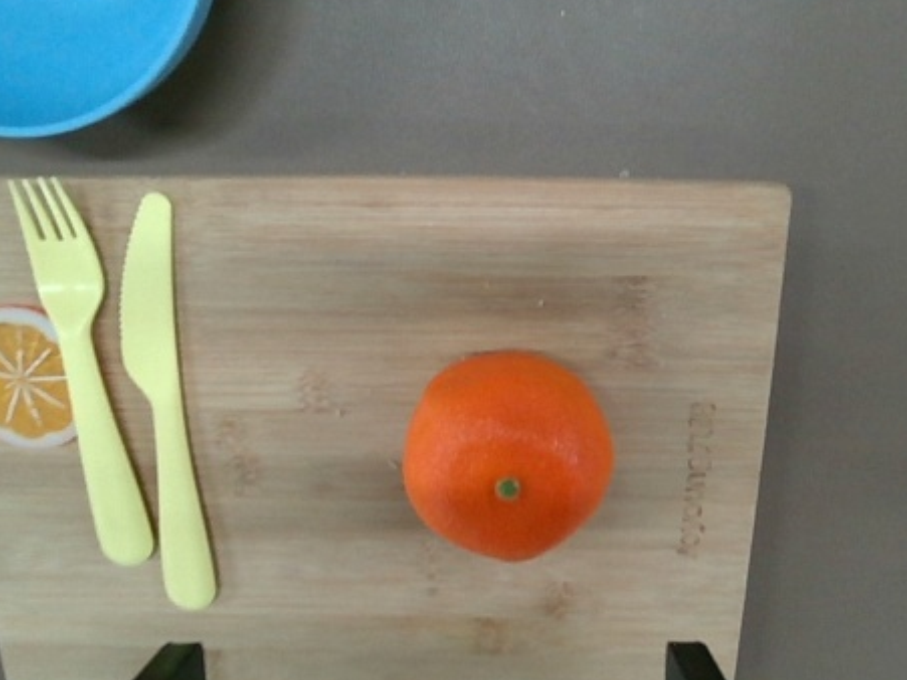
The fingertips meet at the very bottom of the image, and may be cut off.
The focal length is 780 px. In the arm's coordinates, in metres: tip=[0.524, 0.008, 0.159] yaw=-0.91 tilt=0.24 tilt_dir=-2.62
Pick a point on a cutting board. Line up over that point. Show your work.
Cutting board: at (340, 276)
Going straight down, the gripper lands at: (464, 462)
Offset right in the picture ≈ -0.048 m
Offset up in the picture ≈ 0.050 m
Picture right, in the arm's axes = (cos(yaw), sin(yaw)) = (cos(-0.91), sin(-0.91)) = (0.614, -0.790)
Picture up, in the arm's axes = (-sin(yaw), cos(yaw)) = (0.790, 0.614)
Move = offset right × picture right + offset up × picture up = -0.048 × (0.614, -0.790) + 0.050 × (0.790, 0.614) = (0.010, 0.069) m
Target = tip + move = (0.524, 0.008) + (0.010, 0.069) = (0.534, 0.077) m
Length of the move = √(0.010² + 0.069²) = 0.070 m
Lined up before moving (within 0.02 m)? 0.070 ≥ 0.02, so no
